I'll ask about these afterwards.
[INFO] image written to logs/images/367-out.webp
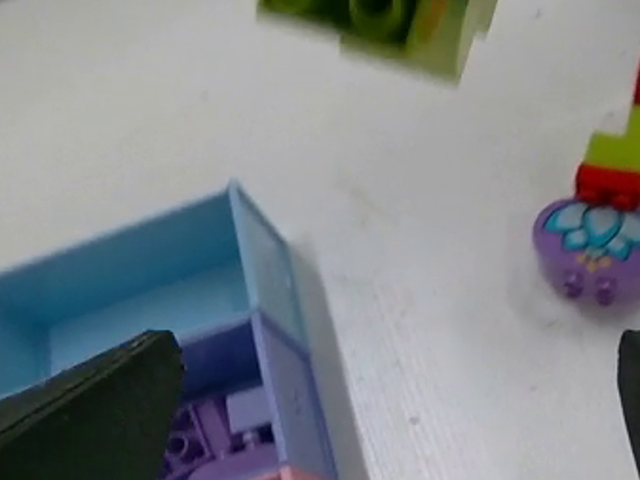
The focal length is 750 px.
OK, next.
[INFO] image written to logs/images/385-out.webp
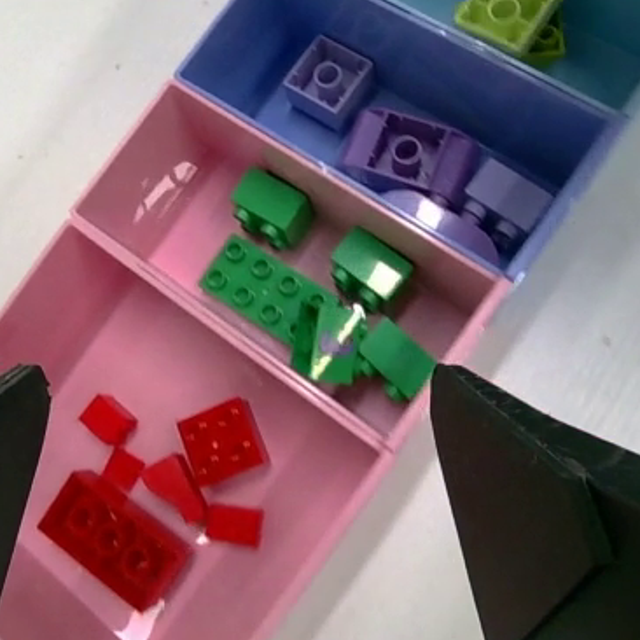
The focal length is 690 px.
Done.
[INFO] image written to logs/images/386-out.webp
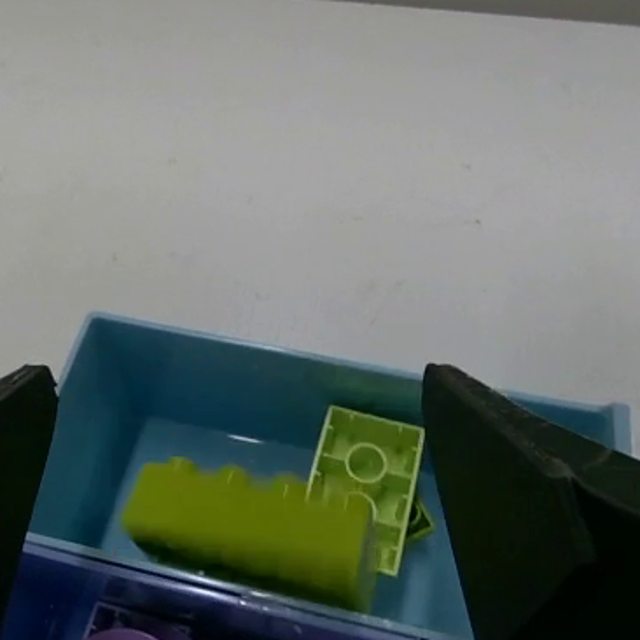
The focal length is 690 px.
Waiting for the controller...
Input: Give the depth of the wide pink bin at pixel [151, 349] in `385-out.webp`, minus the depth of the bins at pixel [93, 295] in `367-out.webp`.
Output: -8.9 cm.
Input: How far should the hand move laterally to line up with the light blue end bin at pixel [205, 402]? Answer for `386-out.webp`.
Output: Left 1.4 cm.
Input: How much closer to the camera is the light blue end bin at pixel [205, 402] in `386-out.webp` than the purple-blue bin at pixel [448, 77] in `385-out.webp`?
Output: 4.4 cm.
